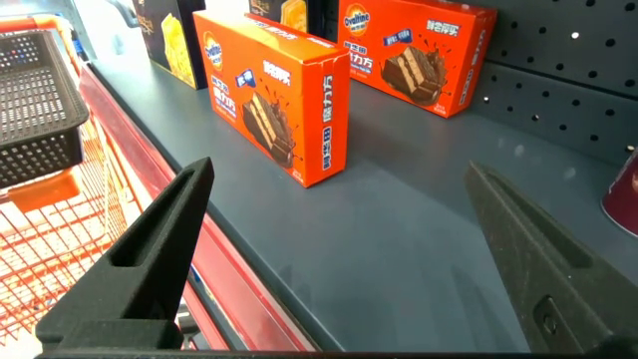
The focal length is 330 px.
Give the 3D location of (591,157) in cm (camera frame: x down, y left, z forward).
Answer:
(-2.0, -24.9, 29.5)

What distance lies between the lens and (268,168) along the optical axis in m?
0.27

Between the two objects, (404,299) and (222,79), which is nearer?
(404,299)

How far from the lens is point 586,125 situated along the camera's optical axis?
0.952 feet

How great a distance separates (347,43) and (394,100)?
96mm

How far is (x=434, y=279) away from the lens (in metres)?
0.19

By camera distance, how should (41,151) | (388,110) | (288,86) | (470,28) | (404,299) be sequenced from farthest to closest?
(41,151)
(388,110)
(470,28)
(288,86)
(404,299)

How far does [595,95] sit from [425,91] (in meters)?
0.14

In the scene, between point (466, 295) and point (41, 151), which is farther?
point (41, 151)

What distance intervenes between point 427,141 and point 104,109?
377 millimetres

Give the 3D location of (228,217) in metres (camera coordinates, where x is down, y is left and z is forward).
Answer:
(0.027, 0.062, 0.227)

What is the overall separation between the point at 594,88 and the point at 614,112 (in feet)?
0.08

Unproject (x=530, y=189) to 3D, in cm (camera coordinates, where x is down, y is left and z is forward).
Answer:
(0.9, -16.9, 25.7)

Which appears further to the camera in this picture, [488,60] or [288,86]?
[488,60]

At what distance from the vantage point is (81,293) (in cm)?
6.8

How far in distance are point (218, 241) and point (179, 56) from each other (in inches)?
10.67

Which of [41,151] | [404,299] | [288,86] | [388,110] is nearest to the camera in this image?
[404,299]

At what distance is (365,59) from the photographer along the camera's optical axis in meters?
0.39

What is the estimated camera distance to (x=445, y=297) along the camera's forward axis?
181 millimetres

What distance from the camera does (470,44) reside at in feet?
0.99

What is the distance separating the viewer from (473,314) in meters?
0.17

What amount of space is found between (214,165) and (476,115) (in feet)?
0.92

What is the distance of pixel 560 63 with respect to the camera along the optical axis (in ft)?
0.95
